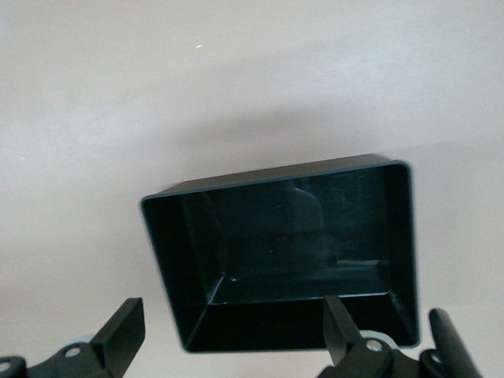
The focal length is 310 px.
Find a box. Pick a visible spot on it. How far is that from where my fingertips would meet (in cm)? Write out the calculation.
Where the fingertips would meet: pixel (233, 301), depth ≈ 16.4 cm
Box: pixel (253, 246), depth ≈ 46.6 cm
Forward = object depth - fingertip depth = 46.6 - 16.4 = 30.2 cm
Right of the fingertips ≈ 1.0 cm
Down from the fingertips ≈ 2.6 cm
Distance = √(forward² + right² + down²) = √(30.2² + 1.0² + 2.6²) = 30.3 cm
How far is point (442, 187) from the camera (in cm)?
41.4
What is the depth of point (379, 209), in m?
0.419
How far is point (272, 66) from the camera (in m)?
0.411
